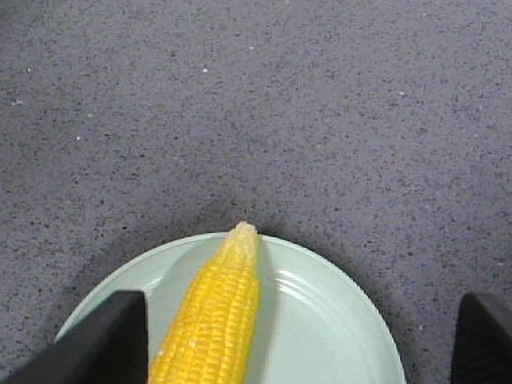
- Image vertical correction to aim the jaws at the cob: down
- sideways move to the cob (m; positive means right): -0.051
